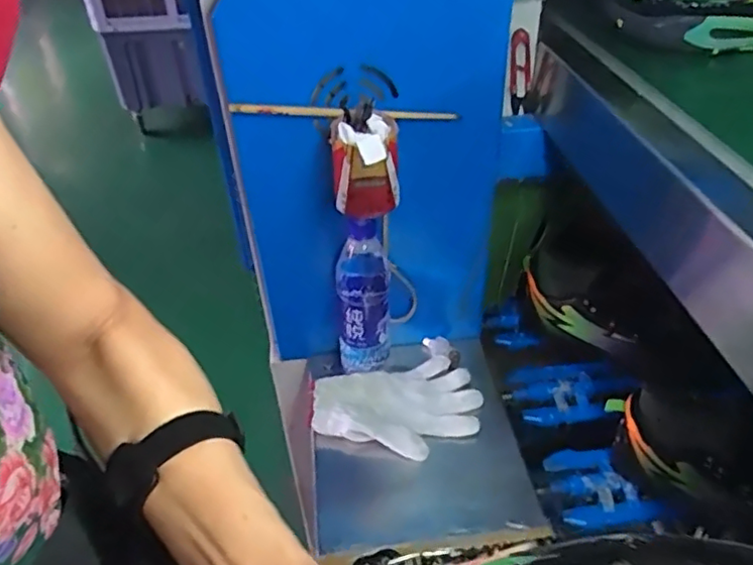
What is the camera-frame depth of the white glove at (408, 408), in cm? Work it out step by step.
Edge pixels: (314, 431), (484, 397)
True size across the line of sight ≈ 20.6 cm
Size in the image = √((484 - 314)² + (431 - 397)²) = 173 px
Focal length ≈ 610 px
Depth = focal length · true size / size in the image = 610 · 20.6 / 173 = 72.6 cm
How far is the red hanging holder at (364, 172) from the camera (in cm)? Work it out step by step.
Edge pixels: (374, 111), (377, 217)
True size across the line of sight ≈ 10.6 cm
Size in the image = √((377 - 374)² + (217 - 111)²) = 106 px
Depth = focal length · true size / size in the image = 610 · 10.6 / 106 = 61.0 cm
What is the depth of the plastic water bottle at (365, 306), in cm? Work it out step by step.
Edge pixels: (362, 219), (361, 371)
True size across the line of sight ≈ 18.1 cm
Size in the image = √((362 - 361)² + (371 - 219)²) = 152 px
Depth = focal length · true size / size in the image = 610 · 18.1 / 152 = 72.6 cm
